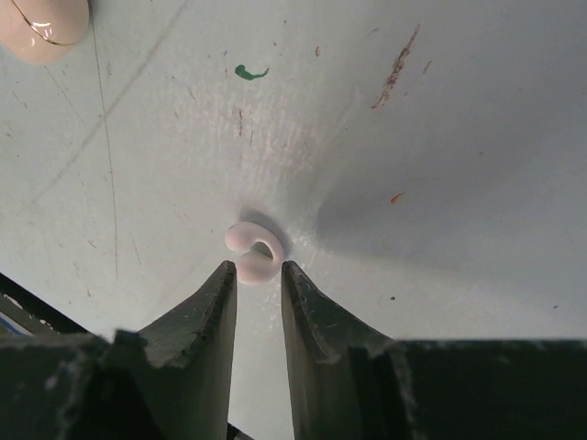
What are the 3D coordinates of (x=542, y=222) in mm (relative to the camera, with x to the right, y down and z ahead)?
(71, 1, 118)

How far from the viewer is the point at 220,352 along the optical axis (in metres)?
0.110

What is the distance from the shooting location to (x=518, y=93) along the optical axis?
10.3 cm

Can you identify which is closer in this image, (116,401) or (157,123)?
(116,401)

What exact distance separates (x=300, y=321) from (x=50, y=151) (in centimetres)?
17.8

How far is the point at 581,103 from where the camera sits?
0.326 ft

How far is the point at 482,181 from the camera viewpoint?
118 millimetres

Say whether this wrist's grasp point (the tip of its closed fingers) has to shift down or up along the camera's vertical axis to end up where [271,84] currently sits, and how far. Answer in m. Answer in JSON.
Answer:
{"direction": "up", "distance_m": 0.062}

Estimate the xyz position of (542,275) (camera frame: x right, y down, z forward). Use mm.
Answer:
(76, 17, 127)

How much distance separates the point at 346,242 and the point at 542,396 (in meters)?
0.118

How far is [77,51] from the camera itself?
15.3cm

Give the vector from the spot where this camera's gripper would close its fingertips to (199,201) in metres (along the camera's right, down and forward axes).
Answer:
(-0.028, -0.026, 0.023)

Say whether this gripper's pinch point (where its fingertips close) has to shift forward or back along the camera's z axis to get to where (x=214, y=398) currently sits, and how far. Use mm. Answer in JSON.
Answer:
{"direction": "back", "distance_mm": 55}

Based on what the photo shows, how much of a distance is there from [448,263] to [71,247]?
0.221 m

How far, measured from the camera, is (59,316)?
1.087ft

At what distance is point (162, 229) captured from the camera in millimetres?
194

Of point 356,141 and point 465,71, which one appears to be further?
point 356,141

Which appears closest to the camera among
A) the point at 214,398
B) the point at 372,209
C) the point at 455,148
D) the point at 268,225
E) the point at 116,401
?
the point at 116,401

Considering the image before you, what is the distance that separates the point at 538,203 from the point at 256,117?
90 millimetres

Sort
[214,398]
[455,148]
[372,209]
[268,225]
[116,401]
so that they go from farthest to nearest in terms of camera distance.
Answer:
[268,225]
[372,209]
[455,148]
[214,398]
[116,401]

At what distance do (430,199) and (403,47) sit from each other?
0.047 metres

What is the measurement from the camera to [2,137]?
0.210 meters

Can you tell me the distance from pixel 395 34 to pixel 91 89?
126mm

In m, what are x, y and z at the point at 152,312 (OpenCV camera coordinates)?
(-0.090, 0.059, 0.244)

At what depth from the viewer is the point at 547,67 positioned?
9.8 cm

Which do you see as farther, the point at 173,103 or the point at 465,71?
the point at 173,103

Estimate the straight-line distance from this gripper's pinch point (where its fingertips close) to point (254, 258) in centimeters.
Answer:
1.7
